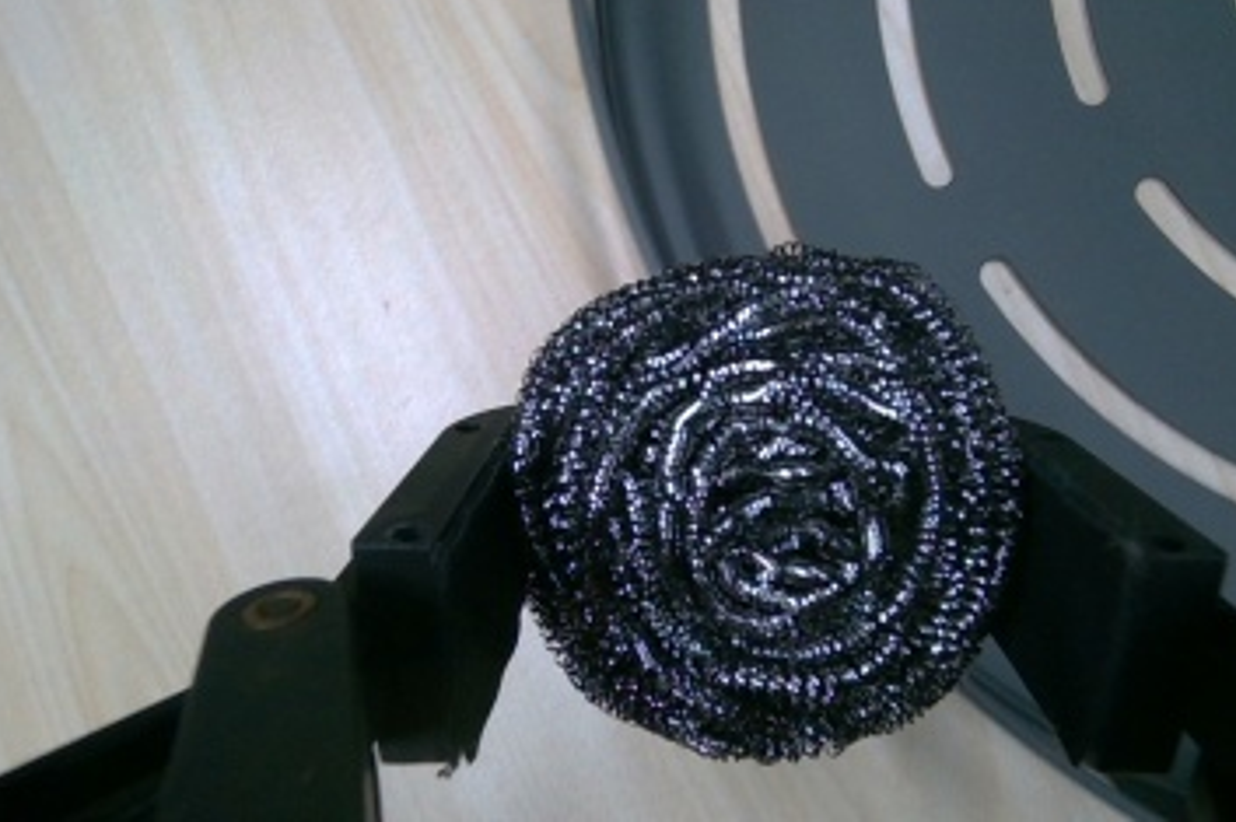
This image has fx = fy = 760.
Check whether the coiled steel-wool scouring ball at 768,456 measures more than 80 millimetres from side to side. no
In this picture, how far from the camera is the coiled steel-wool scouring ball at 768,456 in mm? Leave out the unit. 65
